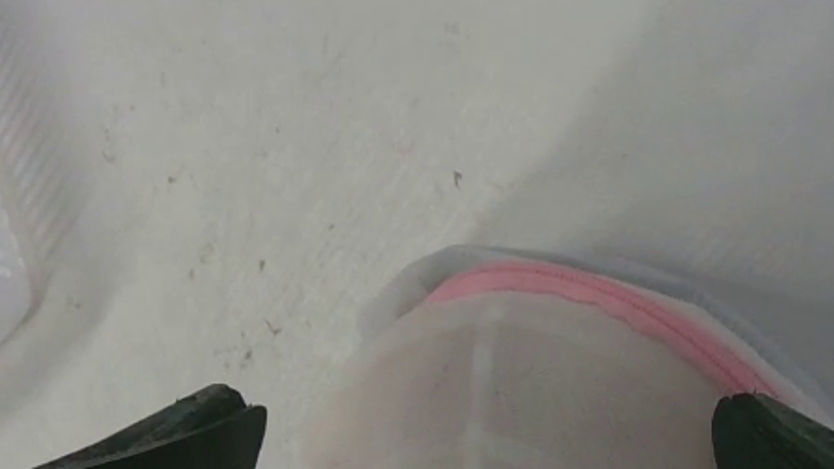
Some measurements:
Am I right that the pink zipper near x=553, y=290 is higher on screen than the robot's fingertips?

Yes

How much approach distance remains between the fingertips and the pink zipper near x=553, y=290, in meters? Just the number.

0.026

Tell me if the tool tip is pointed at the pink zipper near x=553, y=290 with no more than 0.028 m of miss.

Yes

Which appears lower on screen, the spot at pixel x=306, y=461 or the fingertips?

The spot at pixel x=306, y=461

